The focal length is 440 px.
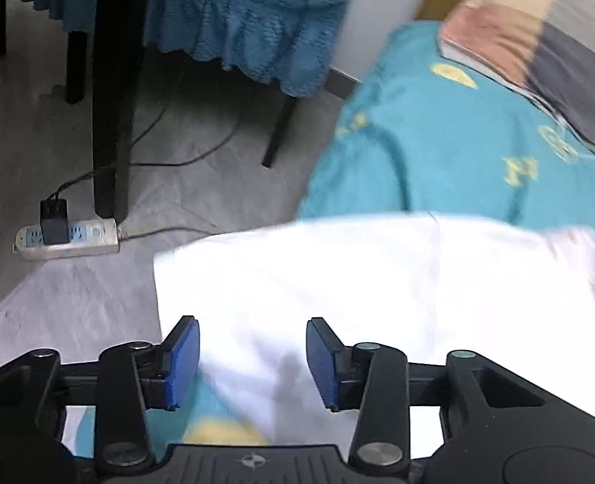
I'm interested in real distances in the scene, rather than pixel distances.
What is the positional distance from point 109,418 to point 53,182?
0.780 meters

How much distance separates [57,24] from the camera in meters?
0.975

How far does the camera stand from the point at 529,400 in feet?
0.257

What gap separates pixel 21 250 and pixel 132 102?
30.3cm

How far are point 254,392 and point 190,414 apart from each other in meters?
0.035

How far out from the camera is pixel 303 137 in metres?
1.011

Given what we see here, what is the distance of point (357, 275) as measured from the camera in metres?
0.274

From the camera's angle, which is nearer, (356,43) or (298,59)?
(298,59)

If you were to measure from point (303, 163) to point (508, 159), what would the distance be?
57.3 centimetres

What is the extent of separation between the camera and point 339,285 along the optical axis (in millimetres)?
268

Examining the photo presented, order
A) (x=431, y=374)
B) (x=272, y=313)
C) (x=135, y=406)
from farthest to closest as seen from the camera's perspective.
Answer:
1. (x=272, y=313)
2. (x=431, y=374)
3. (x=135, y=406)

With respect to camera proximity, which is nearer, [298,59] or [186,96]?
[298,59]

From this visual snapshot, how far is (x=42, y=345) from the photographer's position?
0.546 meters

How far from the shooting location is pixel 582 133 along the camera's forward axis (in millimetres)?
621

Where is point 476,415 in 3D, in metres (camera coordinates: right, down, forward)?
(0.034, 0.032, 0.071)

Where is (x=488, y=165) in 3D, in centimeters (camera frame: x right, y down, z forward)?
(20.1, -7.7, 42.1)

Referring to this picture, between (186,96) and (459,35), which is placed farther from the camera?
(186,96)

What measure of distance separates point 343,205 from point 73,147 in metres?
0.665

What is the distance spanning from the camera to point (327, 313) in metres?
0.252

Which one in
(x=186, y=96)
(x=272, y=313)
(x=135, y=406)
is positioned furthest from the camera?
(x=186, y=96)

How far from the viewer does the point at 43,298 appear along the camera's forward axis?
23.10 inches

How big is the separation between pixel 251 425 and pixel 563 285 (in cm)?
29.1

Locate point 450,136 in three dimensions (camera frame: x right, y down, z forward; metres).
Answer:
(0.164, -0.109, 0.433)
